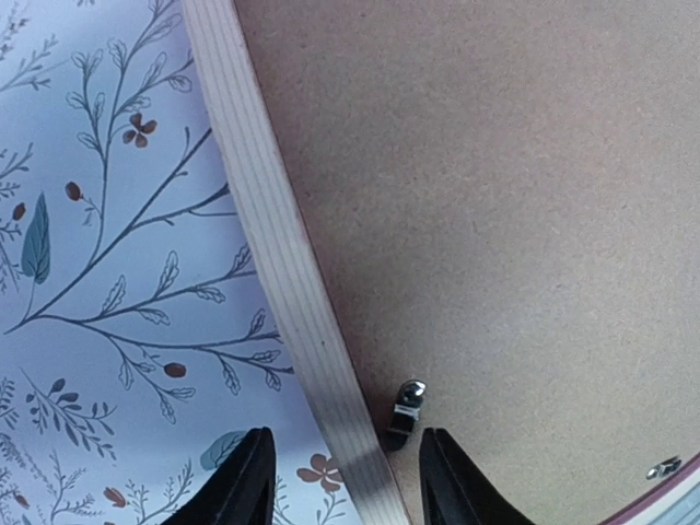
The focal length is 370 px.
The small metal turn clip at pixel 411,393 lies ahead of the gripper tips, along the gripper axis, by 0.02 m.
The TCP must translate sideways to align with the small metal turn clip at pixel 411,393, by 0.02 m right.
